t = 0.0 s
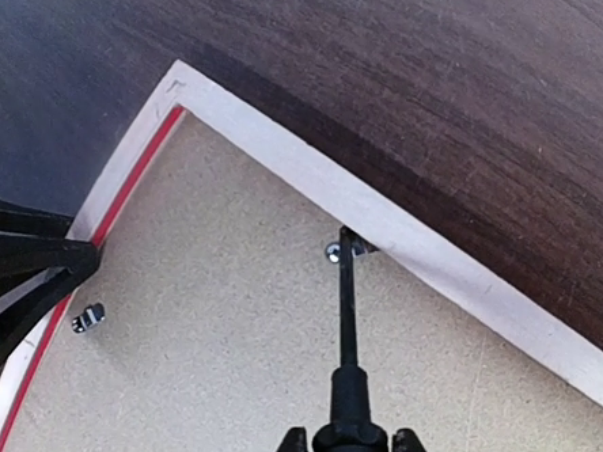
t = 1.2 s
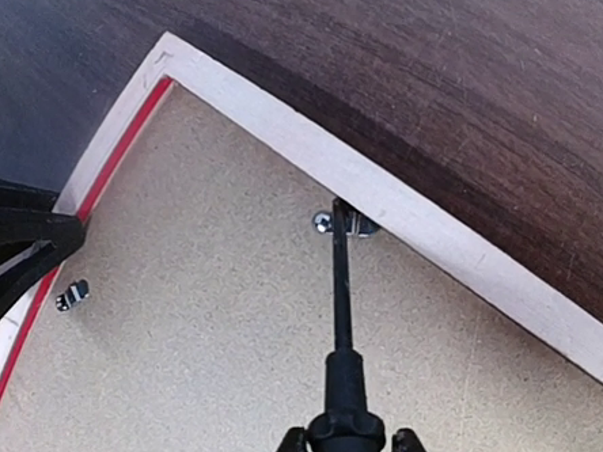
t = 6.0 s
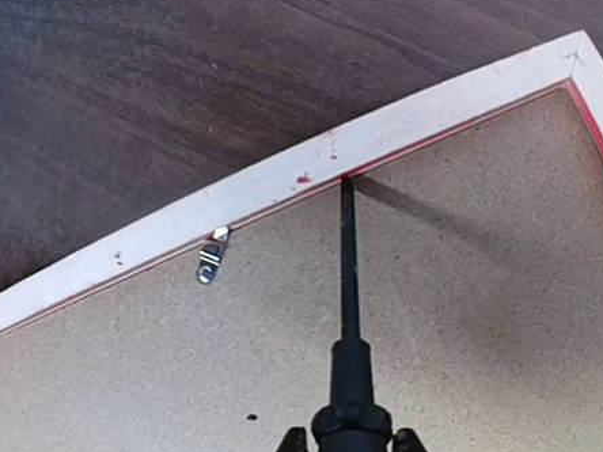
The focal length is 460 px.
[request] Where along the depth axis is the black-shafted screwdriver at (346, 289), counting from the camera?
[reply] The camera is 12cm from the black-shafted screwdriver at (346, 289).
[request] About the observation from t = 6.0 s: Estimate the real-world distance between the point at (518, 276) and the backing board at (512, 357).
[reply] 3cm or so.
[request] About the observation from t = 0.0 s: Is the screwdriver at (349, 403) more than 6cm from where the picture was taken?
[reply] Yes
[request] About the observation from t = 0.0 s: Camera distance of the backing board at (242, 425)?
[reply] Depth: 17cm.
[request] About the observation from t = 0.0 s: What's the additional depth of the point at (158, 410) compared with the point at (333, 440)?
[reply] The gap is 10cm.
